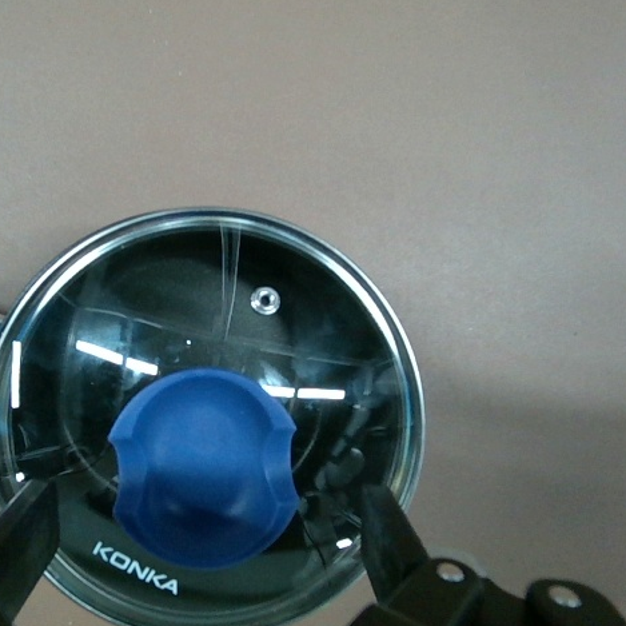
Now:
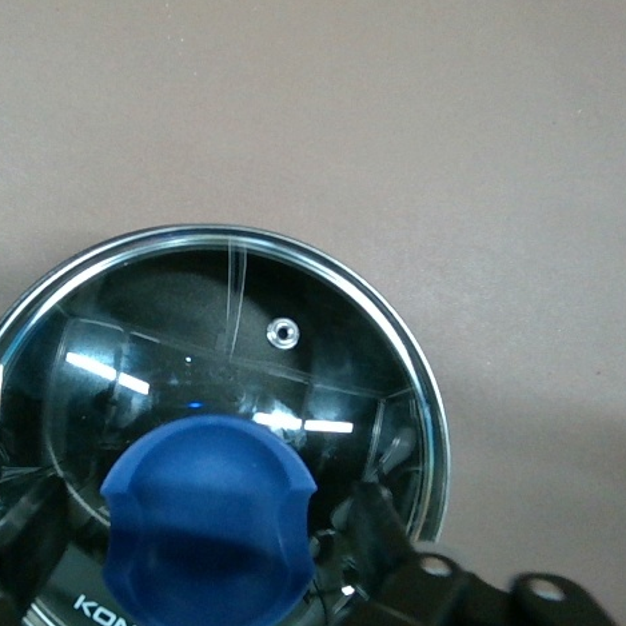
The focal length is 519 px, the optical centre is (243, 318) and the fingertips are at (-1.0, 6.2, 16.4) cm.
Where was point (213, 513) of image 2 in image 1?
[208, 455]
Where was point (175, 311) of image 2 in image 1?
[173, 294]
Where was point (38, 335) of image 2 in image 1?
[49, 315]
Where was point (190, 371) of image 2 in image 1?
[190, 352]
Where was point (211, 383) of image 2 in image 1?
[209, 359]
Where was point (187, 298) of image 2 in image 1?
[183, 281]
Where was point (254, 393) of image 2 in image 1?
[246, 364]
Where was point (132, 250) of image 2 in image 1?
[130, 233]
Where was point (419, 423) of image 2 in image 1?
[396, 384]
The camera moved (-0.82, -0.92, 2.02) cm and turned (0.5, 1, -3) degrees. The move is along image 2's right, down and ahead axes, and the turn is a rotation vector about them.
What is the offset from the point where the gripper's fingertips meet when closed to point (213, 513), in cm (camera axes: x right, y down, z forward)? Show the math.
Match in image 1: (208, 455)
Lens distortion: small
With the camera's turn undone = (208, 455) rotated by (-0.5, -1, 3) degrees = (192, 458)
Shift in y = 458 - 513 = -55 px
Pixels from centre = 458 - 318 = 140 px
Depth = (focal length * move down - pixels from centre * move ahead) / shift = (519 * (-0.92) - 140 * 2.02) / (-55) = (-477.48 - 282.8) / (-55) = -760.28 / (-55) = 13.8 cm
Right of the camera = (x - centre x) * depth / focal length = (213 - 243) * 13.8 / 519 = -0.8 cm
Down from the camera = (y - centre y) * depth / focal length = (513 - 318) * 13.8 / 519 = 5.2 cm
Offset = (right, down, depth) - fingertips = (-0.8, 5.2, 13.8) - (-1.0, 6.2, 16.4) = (0.2, -1.0, -2.6) cm
Would the fingertips close on that exact spot? maybe
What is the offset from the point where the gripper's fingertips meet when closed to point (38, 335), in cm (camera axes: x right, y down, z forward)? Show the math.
Match in image 1: (49, 315)
Lens distortion: small
With the camera's turn undone = (49, 315) rotated by (-0.5, -1, 3) degrees = (39, 309)
Shift in y = 309 - 335 = -26 px
Pixels from centre = 309 - 318 = -9 px
Depth = (focal length * move down - pixels from centre * move ahead) / shift = (519 * (-0.92) - (-9) * 2.02) / (-26) = (-477.48 - (-18.18)) / (-26) = -459.3 / (-26) = 17.7 cm
Right of the camera = (x - centre x) * depth / focal length = (38 - 243) * 17.7 / 519 = -7.0 cm
Down from the camera = (y - centre y) * depth / focal length = (335 - 318) * 17.7 / 519 = 0.6 cm
Offset = (right, down, depth) - fingertips = (-7.0, 0.6, 17.7) - (-1.0, 6.2, 16.4) = (-6.0, -5.6, 1.3) cm
Would the fingertips close on that exact spot? no
